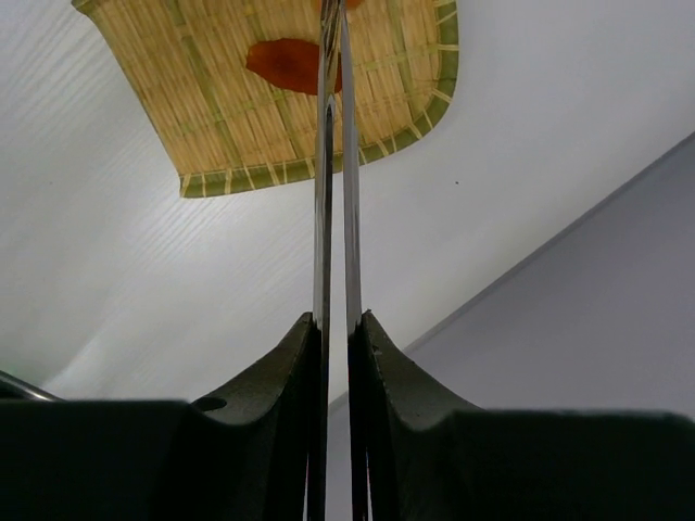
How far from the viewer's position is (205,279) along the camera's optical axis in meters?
0.359

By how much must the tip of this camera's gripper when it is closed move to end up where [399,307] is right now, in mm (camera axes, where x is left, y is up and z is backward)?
(-54, -22, -268)

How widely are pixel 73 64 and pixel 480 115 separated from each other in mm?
289

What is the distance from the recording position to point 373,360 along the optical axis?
0.100 metres

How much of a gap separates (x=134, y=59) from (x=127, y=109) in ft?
0.138

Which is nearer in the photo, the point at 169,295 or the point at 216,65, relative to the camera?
the point at 216,65

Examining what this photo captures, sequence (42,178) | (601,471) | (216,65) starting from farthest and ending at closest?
(42,178), (216,65), (601,471)

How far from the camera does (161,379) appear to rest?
40.0cm

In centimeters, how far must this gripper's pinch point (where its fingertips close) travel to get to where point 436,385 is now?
6.5

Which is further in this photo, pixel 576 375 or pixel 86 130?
pixel 576 375

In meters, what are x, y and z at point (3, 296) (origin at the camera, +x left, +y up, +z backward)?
(0.269, -0.026, -0.329)

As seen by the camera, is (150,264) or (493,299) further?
(493,299)

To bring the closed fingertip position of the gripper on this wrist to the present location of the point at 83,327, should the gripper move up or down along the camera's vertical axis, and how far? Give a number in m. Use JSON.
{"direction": "down", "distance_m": 0.033}

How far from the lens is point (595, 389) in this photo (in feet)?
1.172

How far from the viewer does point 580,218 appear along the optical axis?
413mm

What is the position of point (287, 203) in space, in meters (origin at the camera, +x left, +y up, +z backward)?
(0.048, 0.049, -0.341)

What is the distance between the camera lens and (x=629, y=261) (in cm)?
40.7

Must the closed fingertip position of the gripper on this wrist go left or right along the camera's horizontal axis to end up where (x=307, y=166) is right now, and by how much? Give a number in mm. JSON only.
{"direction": "left", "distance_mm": 24}

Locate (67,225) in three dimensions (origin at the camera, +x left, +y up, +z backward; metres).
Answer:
(0.208, 0.029, -0.313)

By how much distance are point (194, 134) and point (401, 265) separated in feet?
0.680

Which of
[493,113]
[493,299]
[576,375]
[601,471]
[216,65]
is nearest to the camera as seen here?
[601,471]

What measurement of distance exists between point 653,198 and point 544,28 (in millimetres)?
221

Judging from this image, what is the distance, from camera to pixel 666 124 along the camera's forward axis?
382mm

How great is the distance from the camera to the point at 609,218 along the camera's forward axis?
1.394 feet

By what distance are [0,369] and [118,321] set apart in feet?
0.360

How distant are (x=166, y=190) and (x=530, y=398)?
35.8cm

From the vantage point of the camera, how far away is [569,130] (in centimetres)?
36.3
